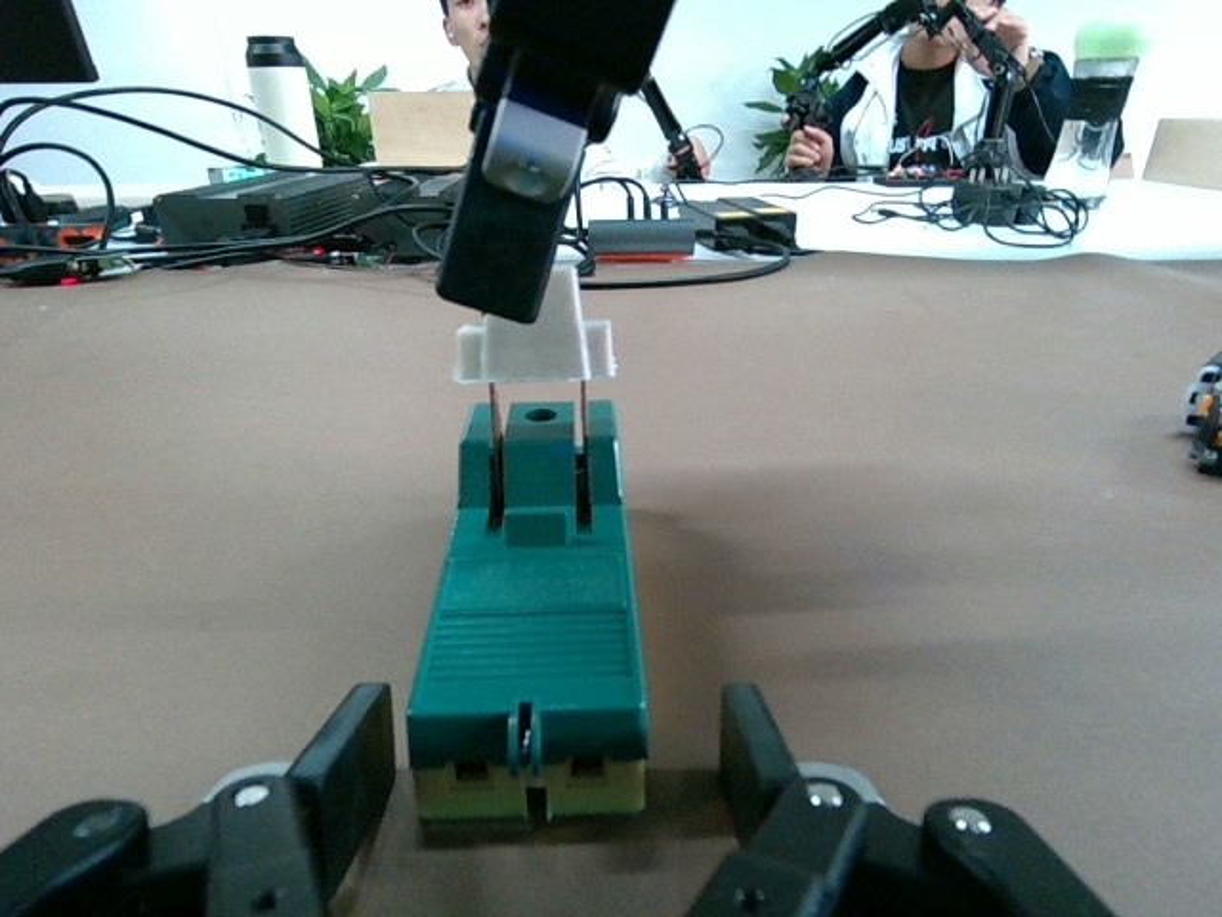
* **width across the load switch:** 4.3 centimetres
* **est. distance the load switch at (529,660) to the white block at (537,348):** 8.8 centimetres
